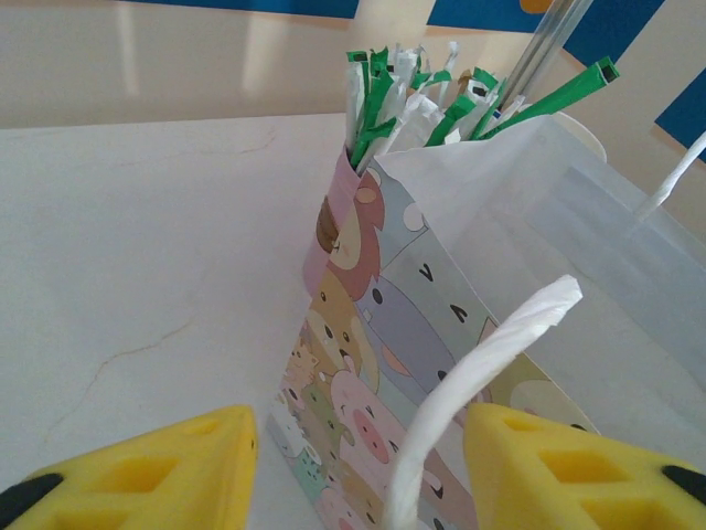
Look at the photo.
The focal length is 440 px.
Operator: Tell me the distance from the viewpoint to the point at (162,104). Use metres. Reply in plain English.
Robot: From the viewpoint of this photo, the point at (162,104) is 0.524 metres away.
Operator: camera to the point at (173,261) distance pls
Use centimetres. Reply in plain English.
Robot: The point at (173,261) lies at roughly 40.8 centimetres from the camera.
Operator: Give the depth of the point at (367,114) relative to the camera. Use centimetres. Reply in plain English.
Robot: Measured from the camera, the point at (367,114) is 28.5 centimetres away.
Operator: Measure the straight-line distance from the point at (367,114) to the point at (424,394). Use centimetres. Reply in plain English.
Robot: The real-world distance between the point at (367,114) and the point at (424,394) is approximately 19.3 centimetres.
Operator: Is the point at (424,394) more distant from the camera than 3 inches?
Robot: yes
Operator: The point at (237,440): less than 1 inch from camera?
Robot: no
